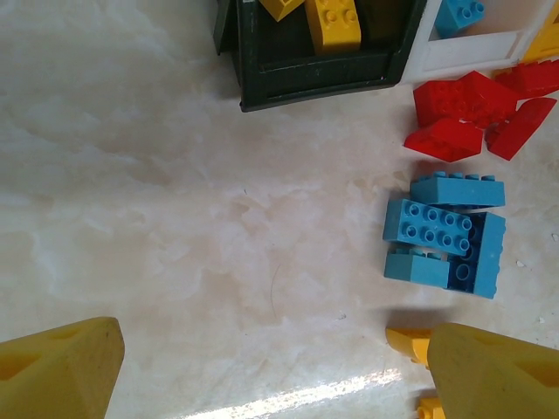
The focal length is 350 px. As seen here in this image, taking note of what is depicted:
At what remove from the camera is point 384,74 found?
9.46 inches

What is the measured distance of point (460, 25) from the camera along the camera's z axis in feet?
0.919

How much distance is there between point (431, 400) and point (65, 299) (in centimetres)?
27.0

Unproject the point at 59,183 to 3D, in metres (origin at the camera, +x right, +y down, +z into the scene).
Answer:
(-0.132, -0.018, 0.211)

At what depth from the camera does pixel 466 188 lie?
25.6 centimetres

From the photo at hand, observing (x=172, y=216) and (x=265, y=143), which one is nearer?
(x=172, y=216)

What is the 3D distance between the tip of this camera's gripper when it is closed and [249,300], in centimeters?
14.6

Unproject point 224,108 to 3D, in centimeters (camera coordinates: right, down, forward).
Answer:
(-3.5, -7.3, 24.3)

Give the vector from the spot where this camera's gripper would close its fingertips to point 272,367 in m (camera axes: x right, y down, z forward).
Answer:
(-0.001, 0.073, 0.143)

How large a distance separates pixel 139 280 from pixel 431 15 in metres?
0.253

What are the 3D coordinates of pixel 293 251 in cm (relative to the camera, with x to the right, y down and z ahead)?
(1.5, 2.8, 24.8)

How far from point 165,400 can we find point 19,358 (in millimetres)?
171

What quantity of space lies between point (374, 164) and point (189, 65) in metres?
0.156

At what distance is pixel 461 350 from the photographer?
79mm

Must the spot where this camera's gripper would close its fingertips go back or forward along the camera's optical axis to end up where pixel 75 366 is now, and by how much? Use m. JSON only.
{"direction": "back", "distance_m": 0.020}

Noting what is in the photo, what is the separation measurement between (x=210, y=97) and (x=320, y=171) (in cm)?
9.5

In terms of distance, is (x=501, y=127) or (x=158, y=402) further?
(x=501, y=127)

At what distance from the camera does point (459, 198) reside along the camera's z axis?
0.253 meters

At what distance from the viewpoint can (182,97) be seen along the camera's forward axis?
0.773 feet

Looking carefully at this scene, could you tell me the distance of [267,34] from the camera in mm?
254

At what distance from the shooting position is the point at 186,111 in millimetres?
236

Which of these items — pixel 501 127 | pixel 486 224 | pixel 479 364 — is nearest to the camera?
pixel 479 364

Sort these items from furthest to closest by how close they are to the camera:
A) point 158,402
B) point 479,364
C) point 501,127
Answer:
point 501,127 > point 158,402 > point 479,364

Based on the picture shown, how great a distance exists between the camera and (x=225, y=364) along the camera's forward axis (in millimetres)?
228

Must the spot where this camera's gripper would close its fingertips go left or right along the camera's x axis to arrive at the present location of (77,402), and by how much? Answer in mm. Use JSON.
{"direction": "left", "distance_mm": 44}

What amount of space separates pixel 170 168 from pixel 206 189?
28 mm

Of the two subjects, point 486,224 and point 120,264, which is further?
point 486,224
